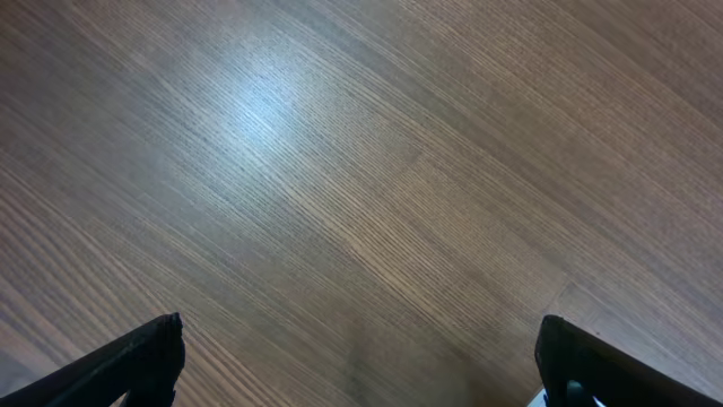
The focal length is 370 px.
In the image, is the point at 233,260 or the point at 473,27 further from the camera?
the point at 473,27

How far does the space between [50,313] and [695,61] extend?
1.909 ft

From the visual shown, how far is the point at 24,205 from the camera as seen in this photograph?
290mm

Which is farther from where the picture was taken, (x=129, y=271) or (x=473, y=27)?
(x=473, y=27)

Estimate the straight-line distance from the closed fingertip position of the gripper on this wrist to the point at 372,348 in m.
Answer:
0.217

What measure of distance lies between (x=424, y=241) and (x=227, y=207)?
0.162 meters

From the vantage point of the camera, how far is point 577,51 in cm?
31.8

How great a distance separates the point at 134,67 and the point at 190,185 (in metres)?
0.110

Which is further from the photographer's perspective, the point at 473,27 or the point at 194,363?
the point at 473,27

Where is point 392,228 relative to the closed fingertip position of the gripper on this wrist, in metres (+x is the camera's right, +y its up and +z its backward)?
(0.025, 0.014, -0.207)

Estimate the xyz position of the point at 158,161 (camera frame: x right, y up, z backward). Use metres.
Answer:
(-0.166, 0.035, -0.297)

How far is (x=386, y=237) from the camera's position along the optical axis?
301mm

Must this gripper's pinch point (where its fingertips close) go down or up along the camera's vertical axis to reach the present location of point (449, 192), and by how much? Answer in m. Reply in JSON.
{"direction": "up", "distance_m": 0.044}

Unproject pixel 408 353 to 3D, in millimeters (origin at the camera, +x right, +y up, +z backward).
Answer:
(37, -120, -296)

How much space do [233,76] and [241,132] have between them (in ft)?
0.159

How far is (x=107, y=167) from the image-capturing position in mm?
295

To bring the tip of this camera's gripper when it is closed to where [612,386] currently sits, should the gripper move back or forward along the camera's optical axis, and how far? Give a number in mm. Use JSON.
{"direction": "back", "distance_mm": 28}

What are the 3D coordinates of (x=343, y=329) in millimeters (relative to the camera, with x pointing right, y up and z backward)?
(-15, -101, -295)

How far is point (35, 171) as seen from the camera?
11.49 inches

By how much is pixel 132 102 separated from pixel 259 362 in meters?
0.235

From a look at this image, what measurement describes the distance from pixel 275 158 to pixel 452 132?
0.149 meters

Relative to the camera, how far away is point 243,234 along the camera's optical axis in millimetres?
296

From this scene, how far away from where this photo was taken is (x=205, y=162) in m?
0.298

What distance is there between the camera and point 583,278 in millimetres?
307

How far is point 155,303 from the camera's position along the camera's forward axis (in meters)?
0.290
